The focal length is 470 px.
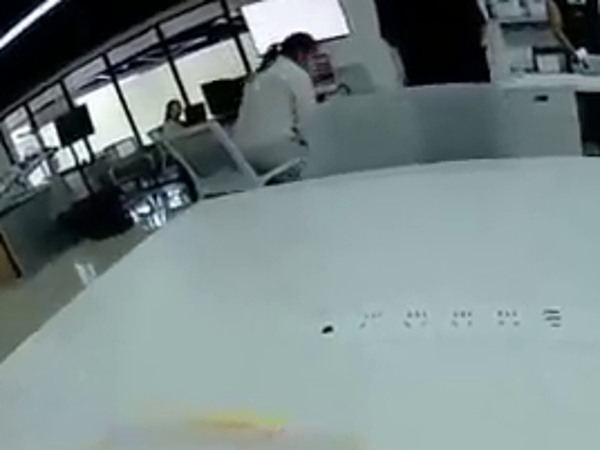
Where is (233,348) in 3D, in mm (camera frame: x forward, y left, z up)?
(451, 65, -122)

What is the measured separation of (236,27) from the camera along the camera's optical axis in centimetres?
517.4

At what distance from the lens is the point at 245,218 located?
89.8 cm

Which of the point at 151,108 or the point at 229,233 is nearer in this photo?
the point at 229,233

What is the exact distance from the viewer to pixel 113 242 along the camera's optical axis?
4266 mm

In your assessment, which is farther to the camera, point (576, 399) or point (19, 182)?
point (19, 182)

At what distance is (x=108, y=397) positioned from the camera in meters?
0.420

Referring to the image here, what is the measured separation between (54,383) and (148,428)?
20.3 centimetres

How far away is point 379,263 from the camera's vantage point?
1.821 feet

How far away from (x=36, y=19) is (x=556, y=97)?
425.2 centimetres

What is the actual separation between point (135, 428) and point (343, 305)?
239 mm

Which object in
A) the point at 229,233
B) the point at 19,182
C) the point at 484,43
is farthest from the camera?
the point at 19,182

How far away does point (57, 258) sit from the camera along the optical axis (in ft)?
14.561

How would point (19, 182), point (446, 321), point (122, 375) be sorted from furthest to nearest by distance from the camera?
point (19, 182) > point (122, 375) > point (446, 321)

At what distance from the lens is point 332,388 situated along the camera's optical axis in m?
0.353

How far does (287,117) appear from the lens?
2210 mm

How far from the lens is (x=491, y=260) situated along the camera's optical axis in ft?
1.641

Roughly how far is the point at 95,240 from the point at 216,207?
4015 mm

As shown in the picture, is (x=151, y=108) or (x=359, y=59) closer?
(x=359, y=59)

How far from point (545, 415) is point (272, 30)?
113.22 inches

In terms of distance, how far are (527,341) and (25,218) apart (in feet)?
16.252

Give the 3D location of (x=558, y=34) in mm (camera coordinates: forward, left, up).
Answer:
(3991, -2587, 2110)

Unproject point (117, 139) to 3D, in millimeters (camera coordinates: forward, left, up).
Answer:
(5490, 2159, 1150)
